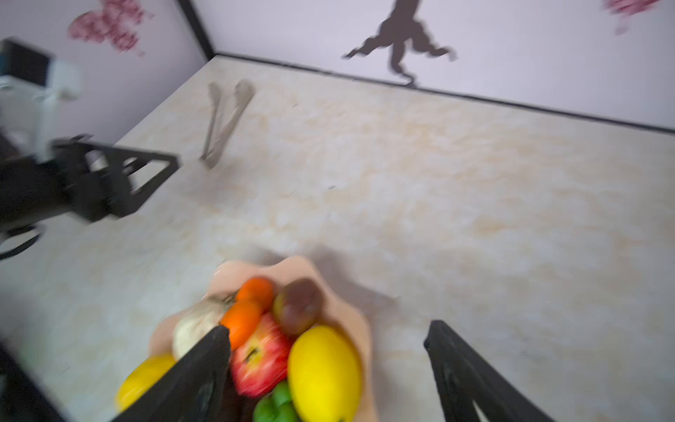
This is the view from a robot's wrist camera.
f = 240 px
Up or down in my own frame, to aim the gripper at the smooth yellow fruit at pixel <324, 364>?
down
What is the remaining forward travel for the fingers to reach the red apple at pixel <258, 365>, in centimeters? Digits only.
7.7
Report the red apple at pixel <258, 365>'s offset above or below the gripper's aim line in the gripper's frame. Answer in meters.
down: 0.152
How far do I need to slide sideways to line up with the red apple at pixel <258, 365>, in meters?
left: 0.065
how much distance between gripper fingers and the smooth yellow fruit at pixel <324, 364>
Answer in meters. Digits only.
0.135
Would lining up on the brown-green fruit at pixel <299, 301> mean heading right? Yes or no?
No.
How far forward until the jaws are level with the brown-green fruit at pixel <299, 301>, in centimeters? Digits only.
11.9
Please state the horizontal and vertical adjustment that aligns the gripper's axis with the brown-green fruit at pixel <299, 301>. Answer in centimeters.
left: 2.8; down: 11.7
